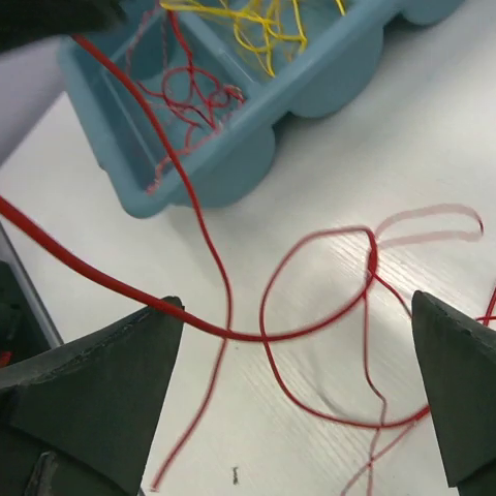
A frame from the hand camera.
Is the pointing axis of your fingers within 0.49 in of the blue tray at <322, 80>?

No.

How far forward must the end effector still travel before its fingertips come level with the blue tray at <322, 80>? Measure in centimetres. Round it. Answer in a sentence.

Along the tool axis, the blue tray at <322, 80> sits beyond the tool tip by 21 cm.

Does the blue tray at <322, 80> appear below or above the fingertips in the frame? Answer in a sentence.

The blue tray at <322, 80> appears above the fingertips in the frame.

